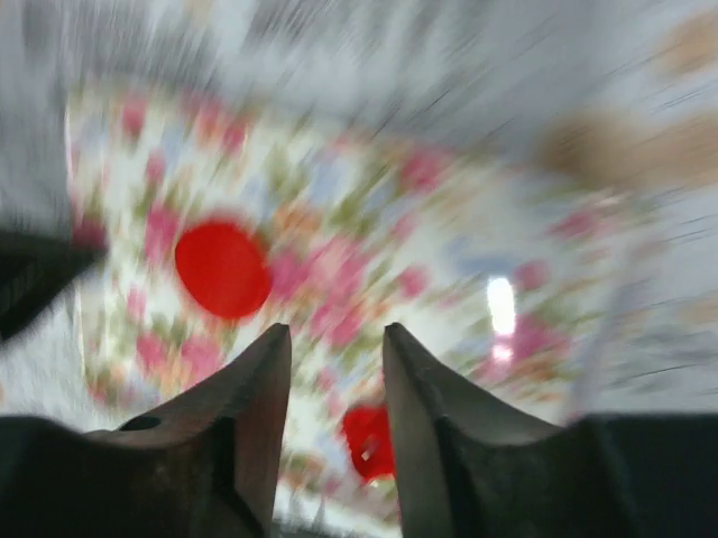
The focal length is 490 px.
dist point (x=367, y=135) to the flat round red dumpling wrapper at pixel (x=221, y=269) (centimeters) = 11.0
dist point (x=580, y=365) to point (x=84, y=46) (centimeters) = 30.7
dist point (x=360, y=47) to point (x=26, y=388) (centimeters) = 36.6
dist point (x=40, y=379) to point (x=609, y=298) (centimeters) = 39.4
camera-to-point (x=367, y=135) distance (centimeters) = 22.8
